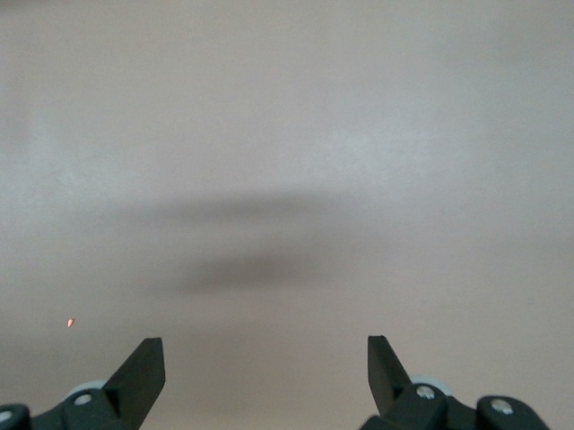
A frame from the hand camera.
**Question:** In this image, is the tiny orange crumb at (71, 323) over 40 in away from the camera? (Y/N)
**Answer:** N.

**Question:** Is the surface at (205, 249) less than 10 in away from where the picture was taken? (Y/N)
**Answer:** N.

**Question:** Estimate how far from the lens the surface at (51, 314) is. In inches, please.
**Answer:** That's 20.7 in.

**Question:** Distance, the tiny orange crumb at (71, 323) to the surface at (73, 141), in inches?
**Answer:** It's about 10.8 in.

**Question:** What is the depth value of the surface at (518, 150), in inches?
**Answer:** It's about 17.4 in away.

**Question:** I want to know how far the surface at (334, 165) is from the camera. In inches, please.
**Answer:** Approximately 18.3 in.

